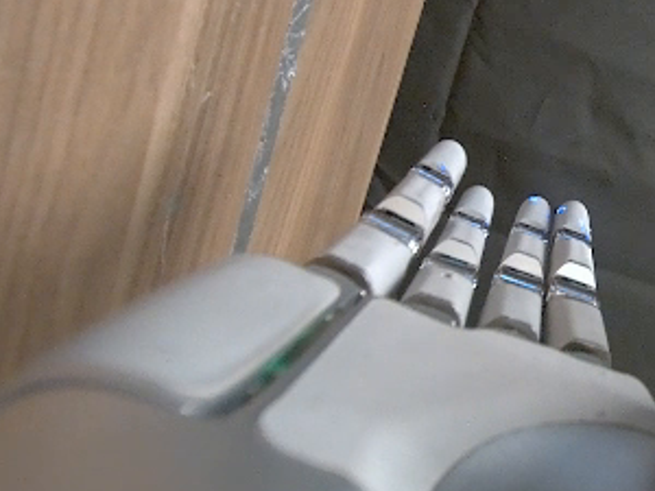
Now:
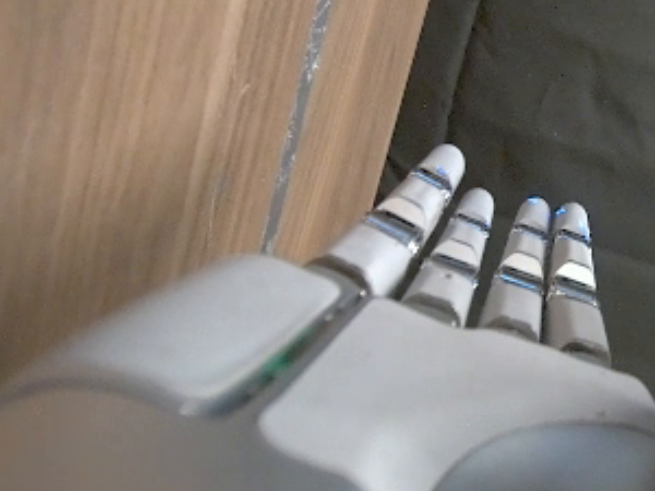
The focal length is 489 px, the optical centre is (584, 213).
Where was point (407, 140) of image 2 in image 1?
[396, 150]
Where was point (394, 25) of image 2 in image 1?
[383, 30]
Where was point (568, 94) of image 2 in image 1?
[565, 107]
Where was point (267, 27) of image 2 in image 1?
[232, 30]
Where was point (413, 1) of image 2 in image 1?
[405, 6]
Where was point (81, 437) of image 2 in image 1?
on the gripper
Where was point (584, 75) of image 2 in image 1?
[581, 87]
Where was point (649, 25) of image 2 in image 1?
[650, 37]
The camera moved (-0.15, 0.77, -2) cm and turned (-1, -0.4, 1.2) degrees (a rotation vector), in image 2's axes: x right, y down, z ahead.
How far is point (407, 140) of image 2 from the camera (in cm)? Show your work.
Match in image 1: (396, 150)
Lens distortion: small
With the camera's turn undone = (396, 150) rotated by (1, 0.4, -1.2) degrees = (398, 145)
Shift in x = 398 − 407 = -9 px, too small to triangulate
Depth by eye ≈ 53.7 cm
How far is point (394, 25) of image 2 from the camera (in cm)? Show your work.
Match in image 1: (383, 30)
Lens distortion: small, but non-square pixels can throw off triangulation
Depth by eye ≈ 41.2 cm
